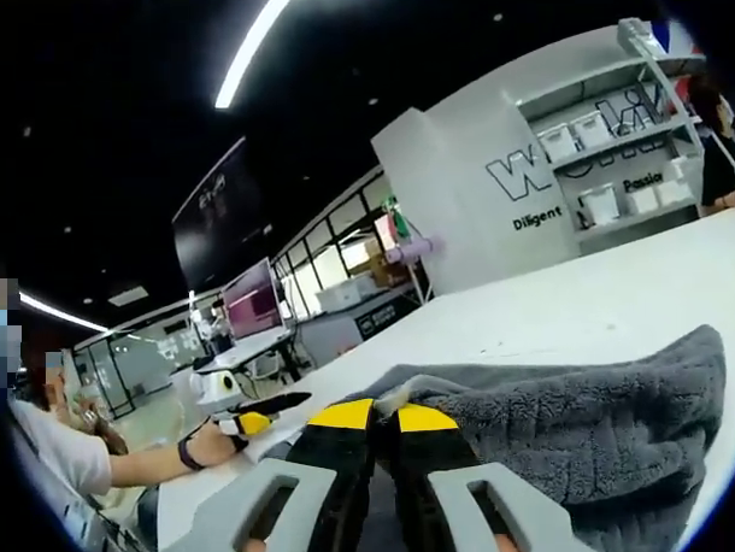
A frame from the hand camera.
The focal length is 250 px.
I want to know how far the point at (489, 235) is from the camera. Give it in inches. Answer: 90.9 in.
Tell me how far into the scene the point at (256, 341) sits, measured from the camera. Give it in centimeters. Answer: 79.4 cm.
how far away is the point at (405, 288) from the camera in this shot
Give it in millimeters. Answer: 2888 mm.
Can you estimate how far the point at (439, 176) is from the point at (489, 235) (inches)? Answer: 32.3 in.
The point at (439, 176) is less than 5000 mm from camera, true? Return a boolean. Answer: True
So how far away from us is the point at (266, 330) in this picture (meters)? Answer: 0.865 m.
